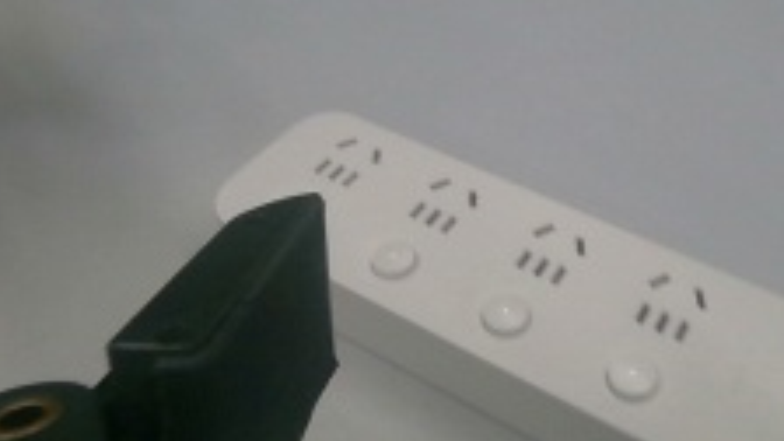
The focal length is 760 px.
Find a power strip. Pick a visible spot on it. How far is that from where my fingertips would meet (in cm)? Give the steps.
Where the fingertips would meet: at (563, 236), depth ≈ 11.2 cm
Power strip: at (631, 355), depth ≈ 22.4 cm
Forward = object depth - fingertip depth = 22.4 - 11.2 = 11.2 cm
Right of the fingertips ≈ 2.9 cm
Down from the fingertips ≈ 4.1 cm
Distance = √(forward² + right² + down²) = √(11.2² + 2.9² + 4.1²) = 12.3 cm
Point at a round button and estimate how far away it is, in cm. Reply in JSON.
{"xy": [505, 309], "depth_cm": 23.4}
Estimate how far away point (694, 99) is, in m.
0.359
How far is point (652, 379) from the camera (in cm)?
21.7
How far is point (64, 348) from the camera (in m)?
0.258
